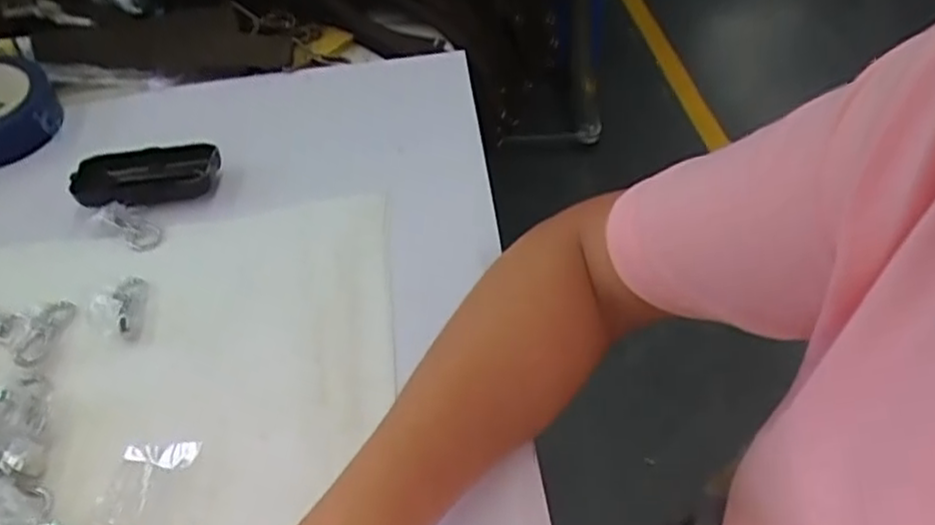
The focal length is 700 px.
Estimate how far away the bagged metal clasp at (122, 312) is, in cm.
45.9
